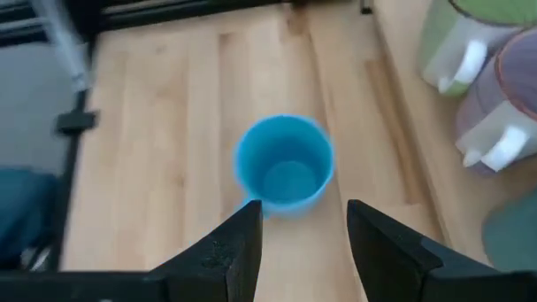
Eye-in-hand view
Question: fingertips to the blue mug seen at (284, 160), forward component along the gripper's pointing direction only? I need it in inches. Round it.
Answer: 9 in.

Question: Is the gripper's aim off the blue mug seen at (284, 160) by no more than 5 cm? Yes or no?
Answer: No.

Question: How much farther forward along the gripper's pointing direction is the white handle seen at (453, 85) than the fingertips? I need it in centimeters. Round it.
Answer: 16 cm.

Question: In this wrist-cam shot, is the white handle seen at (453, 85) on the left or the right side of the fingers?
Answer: Right.

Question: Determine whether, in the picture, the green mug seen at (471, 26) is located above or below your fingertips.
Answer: Above.

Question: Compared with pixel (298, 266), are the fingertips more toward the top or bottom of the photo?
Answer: Top.

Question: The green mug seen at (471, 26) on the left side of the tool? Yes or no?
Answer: No.

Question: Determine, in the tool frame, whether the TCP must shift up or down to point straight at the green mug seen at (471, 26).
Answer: Up.

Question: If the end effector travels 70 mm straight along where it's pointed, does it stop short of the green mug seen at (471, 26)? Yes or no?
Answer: Yes.

